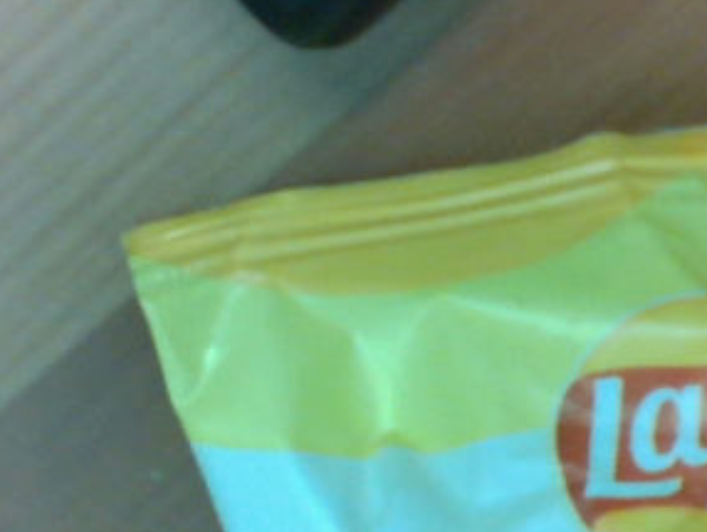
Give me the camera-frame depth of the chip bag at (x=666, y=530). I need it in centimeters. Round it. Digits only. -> 12
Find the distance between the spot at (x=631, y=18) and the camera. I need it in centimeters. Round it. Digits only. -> 15
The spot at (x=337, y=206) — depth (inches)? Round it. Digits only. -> 5
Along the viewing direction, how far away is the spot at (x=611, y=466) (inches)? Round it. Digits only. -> 5
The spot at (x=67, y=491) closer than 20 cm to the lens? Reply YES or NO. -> YES
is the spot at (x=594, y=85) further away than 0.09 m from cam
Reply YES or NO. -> YES
